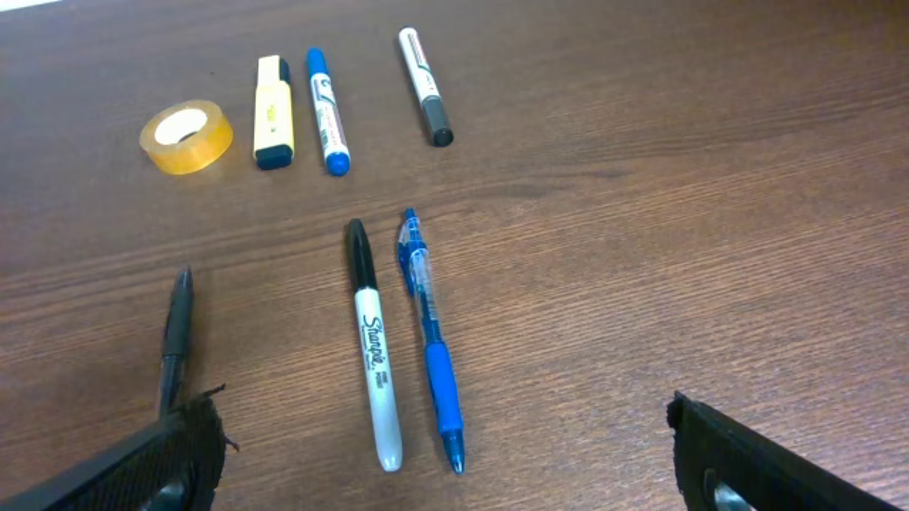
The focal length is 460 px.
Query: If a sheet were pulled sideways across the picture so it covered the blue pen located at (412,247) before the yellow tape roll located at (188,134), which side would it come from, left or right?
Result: Right.
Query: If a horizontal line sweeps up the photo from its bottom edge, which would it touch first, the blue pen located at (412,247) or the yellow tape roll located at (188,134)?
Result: The blue pen.
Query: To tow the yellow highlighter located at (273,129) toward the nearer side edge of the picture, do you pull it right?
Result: No.
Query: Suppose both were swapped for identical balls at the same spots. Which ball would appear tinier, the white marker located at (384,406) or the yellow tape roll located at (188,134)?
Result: The yellow tape roll.
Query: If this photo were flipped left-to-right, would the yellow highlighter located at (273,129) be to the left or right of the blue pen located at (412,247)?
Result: Right.
